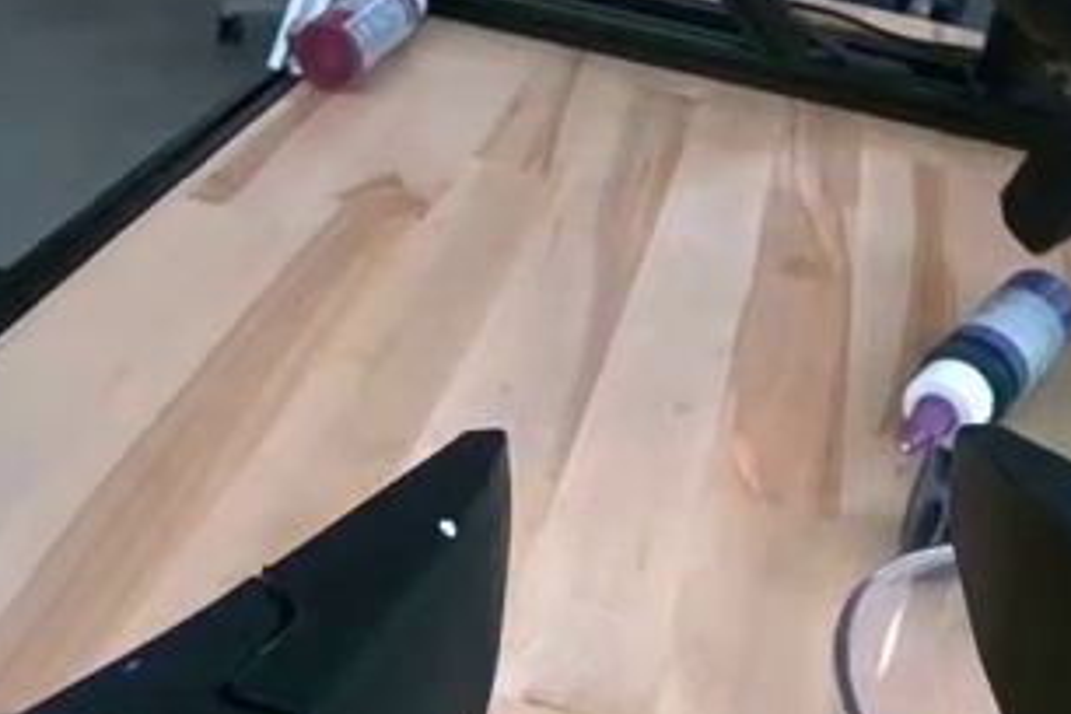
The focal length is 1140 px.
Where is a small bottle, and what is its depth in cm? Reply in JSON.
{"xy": [999, 351], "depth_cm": 39.7}
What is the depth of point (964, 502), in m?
0.10
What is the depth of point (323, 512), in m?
0.33
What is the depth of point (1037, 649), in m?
0.09
